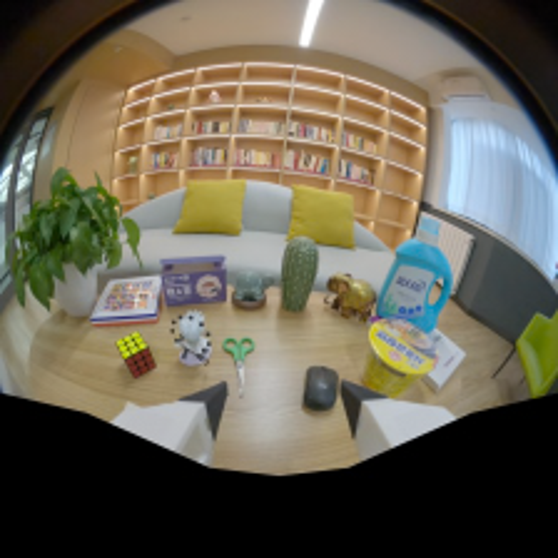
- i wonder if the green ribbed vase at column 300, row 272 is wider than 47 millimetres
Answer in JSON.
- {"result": true}
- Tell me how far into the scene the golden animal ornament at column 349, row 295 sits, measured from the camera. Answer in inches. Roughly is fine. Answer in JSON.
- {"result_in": 21}
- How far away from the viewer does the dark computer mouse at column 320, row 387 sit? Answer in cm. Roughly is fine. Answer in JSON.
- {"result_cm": 33}
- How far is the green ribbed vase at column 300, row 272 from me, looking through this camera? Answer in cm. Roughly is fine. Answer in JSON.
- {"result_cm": 50}
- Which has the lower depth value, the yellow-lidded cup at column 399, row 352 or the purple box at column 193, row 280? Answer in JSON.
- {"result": "yellow-lidded cup"}
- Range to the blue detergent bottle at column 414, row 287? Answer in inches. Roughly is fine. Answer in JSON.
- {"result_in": 18}
